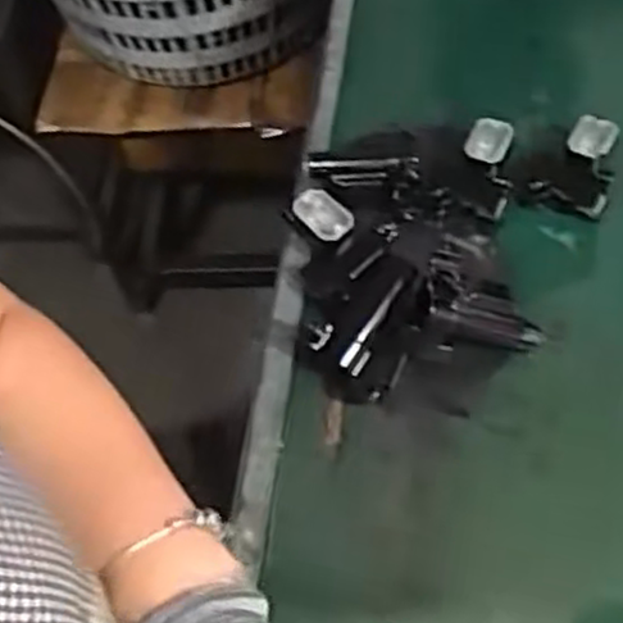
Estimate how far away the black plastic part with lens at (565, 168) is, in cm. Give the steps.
Edge pixels: (586, 114), (563, 215)
Real span ≈ 7.2 cm
Span in pixels = √((586 - 563)² + (215 - 114)²) = 104 px
Focal length ≈ 890 px
Distance = focal length × real span / span in pixels = 890 × 7.2 / 104 = 61.6 cm
